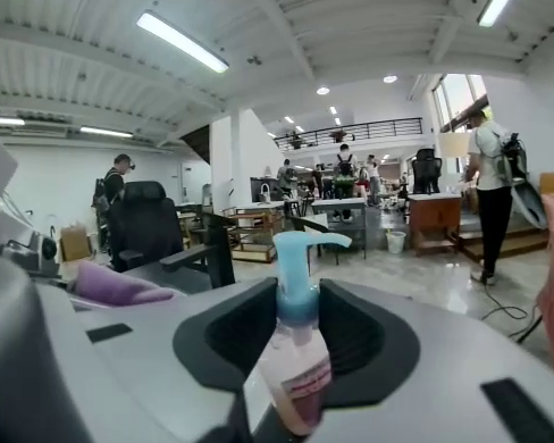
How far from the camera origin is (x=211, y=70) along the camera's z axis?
1971 mm

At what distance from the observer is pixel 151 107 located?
268.3cm

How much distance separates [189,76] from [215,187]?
7.286 feet

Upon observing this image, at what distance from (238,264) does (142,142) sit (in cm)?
448.2

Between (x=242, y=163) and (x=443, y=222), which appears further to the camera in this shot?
(x=242, y=163)

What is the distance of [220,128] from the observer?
3.541 metres

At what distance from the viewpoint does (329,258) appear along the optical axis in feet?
7.359

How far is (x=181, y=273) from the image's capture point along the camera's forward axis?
20.37 inches

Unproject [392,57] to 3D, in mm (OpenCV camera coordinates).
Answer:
(1655, -2387, 1476)

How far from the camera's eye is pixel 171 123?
3.610 m

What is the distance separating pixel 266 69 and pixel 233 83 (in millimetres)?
674

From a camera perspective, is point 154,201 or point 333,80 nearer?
point 154,201

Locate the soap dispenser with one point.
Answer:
(296, 376)

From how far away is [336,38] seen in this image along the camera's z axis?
4.409ft

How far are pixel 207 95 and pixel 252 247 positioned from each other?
2.846 metres

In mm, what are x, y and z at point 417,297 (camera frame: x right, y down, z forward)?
(1156, 689, 1142)

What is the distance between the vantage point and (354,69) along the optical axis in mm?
1799
